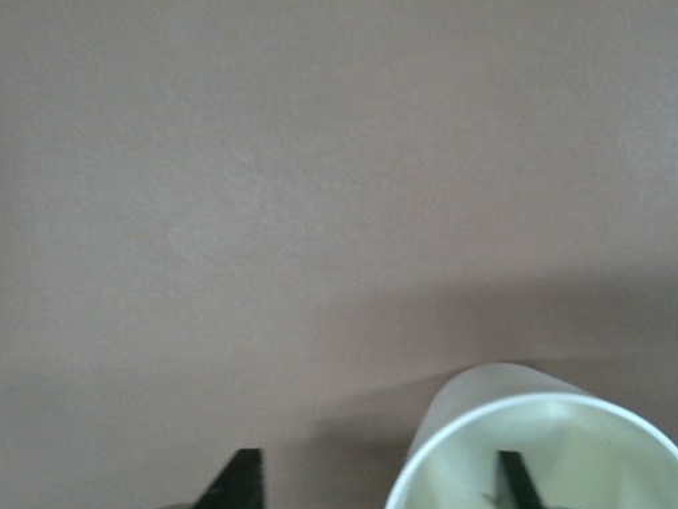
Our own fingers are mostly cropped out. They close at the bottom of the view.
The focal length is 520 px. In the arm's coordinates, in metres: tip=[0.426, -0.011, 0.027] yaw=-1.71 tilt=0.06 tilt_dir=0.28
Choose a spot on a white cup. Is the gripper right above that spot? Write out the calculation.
White cup: at (599, 462)
Spot straight below the gripper: (387, 450)
Gap right in the image ~ 0.077 m
Gap up in the image ~ 0.000 m
Image right, in the arm's axes = (cos(yaw), sin(yaw)) = (cos(-1.71), sin(-1.71)) = (-0.139, -0.990)
Image up, in the arm's axes = (-sin(yaw), cos(yaw)) = (0.990, -0.139)
Move = gap right * image right + gap up * image up = 0.077 * (-0.139, -0.990) + 0.000 * (0.990, -0.139) = (-0.011, -0.076) m
Goal = tip + move = (0.426, -0.011) + (-0.011, -0.076) = (0.415, -0.087) m
Distance to move = sqrt((-0.011)**2 + (-0.076)**2) = 0.077 m
Lined up (within 0.02 m)? 0.077 >= 0.02, so no
